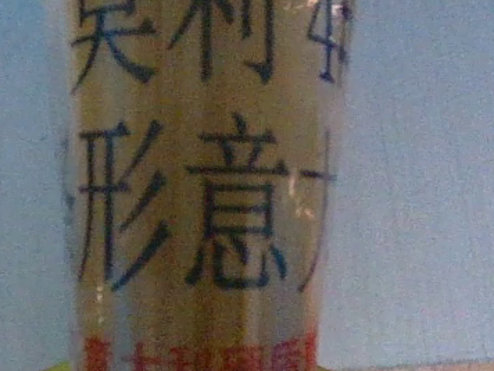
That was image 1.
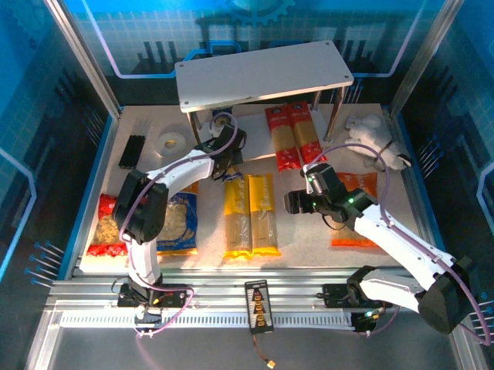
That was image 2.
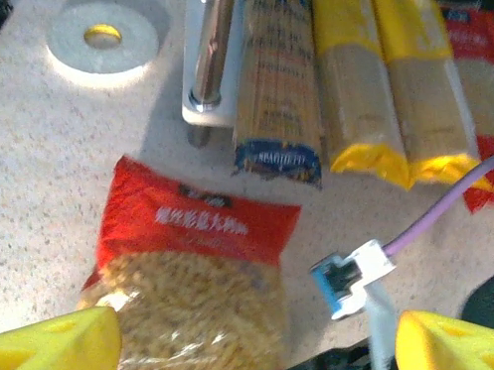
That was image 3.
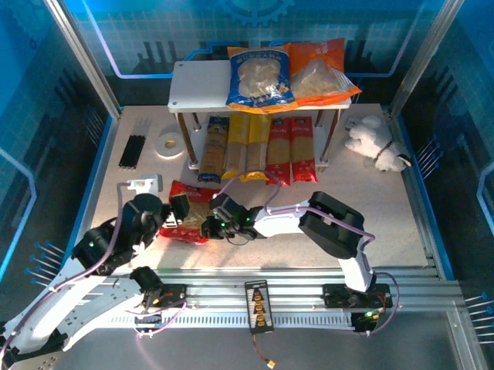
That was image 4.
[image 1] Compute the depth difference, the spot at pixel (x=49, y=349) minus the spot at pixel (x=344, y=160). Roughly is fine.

Around -3 cm, I think.

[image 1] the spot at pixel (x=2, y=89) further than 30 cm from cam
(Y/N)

N

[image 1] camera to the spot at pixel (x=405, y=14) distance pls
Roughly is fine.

Roughly 16 cm.

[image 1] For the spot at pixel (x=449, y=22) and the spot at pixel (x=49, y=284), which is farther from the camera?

Probably the spot at pixel (x=449, y=22).

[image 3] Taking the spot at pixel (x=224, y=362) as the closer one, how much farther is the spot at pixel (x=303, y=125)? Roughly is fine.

About 6 cm.

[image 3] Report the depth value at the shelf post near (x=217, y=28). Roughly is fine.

The depth is 28 cm.

